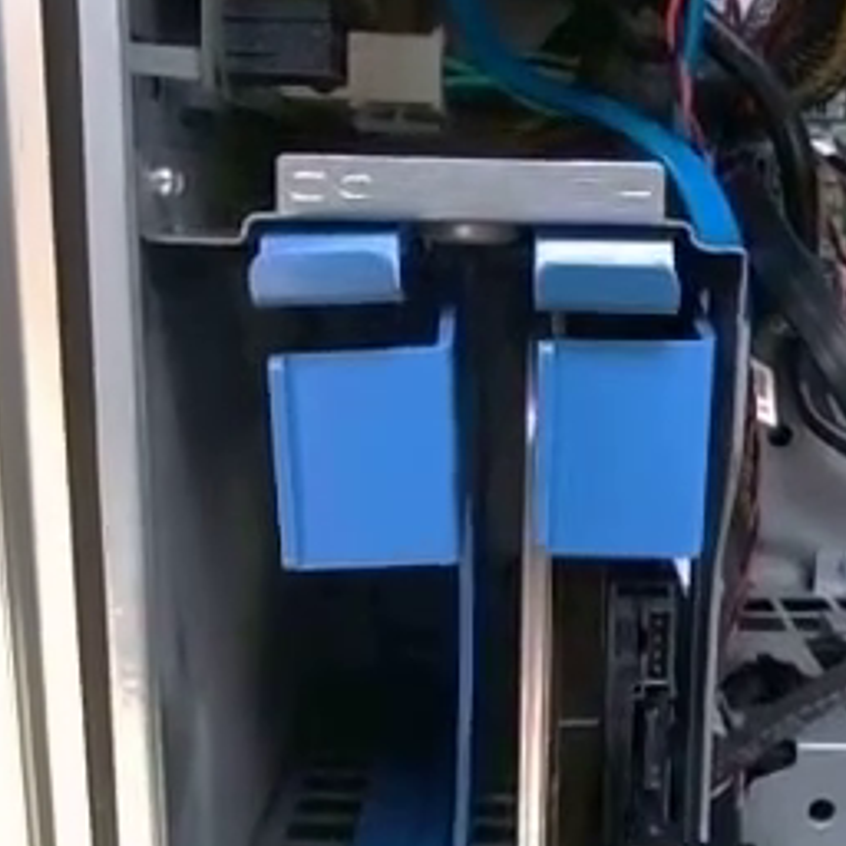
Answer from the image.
Input: How wide is the blue clips from the gripper's point of view?
Output: Around 2.2 centimetres across.
Input: How far into the scene is the disk, counting from the camera?
Output: Somewhere near 16.9 centimetres.
